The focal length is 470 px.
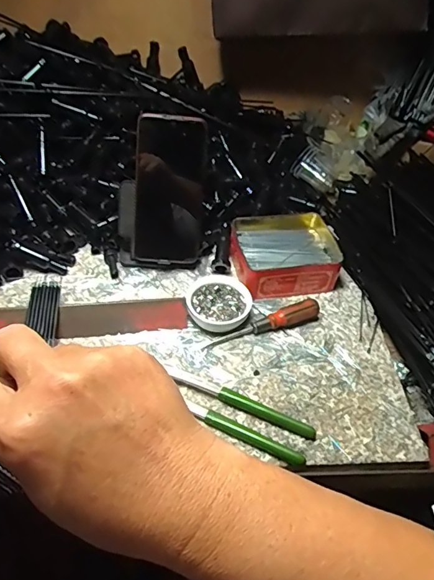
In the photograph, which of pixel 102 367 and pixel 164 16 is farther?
pixel 164 16

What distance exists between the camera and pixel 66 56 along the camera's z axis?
65.9 centimetres

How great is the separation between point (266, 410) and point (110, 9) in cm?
61.7

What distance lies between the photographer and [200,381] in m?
0.48

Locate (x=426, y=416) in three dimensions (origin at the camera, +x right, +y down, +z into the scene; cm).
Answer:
(22.8, 13.7, 50.9)

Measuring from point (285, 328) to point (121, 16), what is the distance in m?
0.53

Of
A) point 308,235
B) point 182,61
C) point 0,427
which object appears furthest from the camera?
point 182,61

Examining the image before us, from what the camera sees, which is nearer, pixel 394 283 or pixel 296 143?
pixel 394 283

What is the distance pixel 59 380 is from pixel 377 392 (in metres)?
0.40

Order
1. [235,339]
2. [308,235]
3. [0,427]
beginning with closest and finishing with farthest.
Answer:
[0,427], [235,339], [308,235]

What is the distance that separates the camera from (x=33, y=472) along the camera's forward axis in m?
0.17

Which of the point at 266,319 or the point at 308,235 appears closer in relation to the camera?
the point at 266,319

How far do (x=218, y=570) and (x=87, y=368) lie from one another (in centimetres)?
9.4

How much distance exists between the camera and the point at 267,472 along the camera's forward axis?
20.0 cm

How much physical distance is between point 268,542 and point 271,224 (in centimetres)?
48.8

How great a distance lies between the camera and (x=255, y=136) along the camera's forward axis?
0.73 m

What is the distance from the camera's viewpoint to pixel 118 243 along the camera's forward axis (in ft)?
1.99

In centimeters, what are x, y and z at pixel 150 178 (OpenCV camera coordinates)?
(-13.0, -21.8, 92.8)

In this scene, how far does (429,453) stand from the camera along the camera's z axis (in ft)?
1.48

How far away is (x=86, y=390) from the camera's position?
7.03 inches

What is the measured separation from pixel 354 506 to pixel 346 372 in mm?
315

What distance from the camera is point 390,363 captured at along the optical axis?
52.4 centimetres

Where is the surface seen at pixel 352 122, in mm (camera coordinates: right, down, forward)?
(229, -282, 801)
